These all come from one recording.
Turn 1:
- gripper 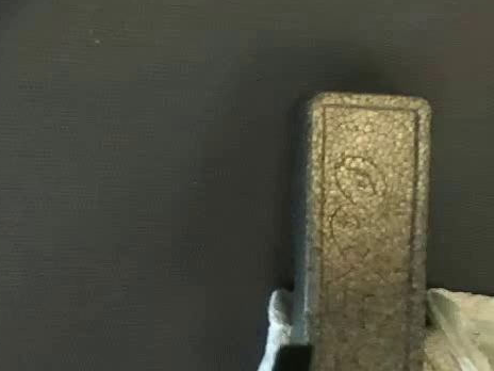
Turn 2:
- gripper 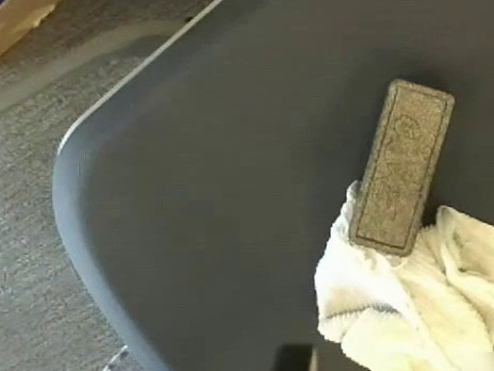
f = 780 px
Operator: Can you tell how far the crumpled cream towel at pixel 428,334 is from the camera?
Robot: 57.6 cm
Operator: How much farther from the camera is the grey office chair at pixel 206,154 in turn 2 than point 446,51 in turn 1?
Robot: 32.4 cm
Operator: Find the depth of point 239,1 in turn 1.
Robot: 32.6 cm
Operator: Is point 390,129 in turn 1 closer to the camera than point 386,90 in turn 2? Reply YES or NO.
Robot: YES
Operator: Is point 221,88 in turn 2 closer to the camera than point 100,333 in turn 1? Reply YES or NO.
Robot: NO
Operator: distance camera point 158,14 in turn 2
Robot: 148.3 cm
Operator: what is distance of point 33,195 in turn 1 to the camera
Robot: 34.2 cm
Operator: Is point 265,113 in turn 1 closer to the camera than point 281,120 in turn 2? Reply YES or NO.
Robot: YES
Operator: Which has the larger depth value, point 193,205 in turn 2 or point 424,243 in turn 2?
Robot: point 193,205 in turn 2
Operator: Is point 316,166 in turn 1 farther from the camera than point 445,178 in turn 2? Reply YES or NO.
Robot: NO
